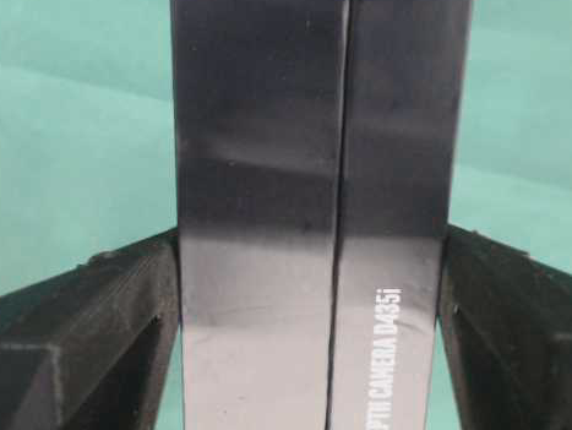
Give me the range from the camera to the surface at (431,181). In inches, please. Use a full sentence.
In camera coordinates, the surface at (431,181) has a depth of 5.6 inches.

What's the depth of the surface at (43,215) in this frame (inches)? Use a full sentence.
The distance between the lens and the surface at (43,215) is 16.7 inches.

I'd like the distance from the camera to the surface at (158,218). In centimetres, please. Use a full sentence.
The estimated depth of the surface at (158,218) from the camera is 42.2 centimetres.

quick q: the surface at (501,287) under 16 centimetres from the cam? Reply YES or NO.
YES

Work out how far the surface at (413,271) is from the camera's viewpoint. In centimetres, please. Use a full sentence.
Measured from the camera, the surface at (413,271) is 14.8 centimetres away.

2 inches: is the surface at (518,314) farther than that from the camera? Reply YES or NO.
YES

